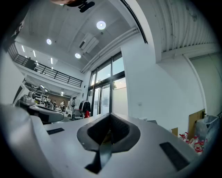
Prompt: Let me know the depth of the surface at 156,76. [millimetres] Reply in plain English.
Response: The camera is separated from the surface at 156,76 by 1221 millimetres.

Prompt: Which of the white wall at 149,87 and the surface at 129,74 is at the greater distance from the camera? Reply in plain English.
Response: Between the white wall at 149,87 and the surface at 129,74, the one lying at greater depth is the surface at 129,74.

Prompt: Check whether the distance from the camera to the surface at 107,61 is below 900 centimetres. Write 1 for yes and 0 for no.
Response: 1

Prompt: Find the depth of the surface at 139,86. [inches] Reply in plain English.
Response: In this image, the depth of the surface at 139,86 is roughly 59.4 inches.

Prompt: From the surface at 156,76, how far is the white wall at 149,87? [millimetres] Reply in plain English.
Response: Measured in 3D, the distance from the surface at 156,76 to the white wall at 149,87 is 392 millimetres.

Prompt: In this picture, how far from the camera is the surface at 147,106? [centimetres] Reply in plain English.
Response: In camera coordinates, the surface at 147,106 has a depth of 119.2 centimetres.

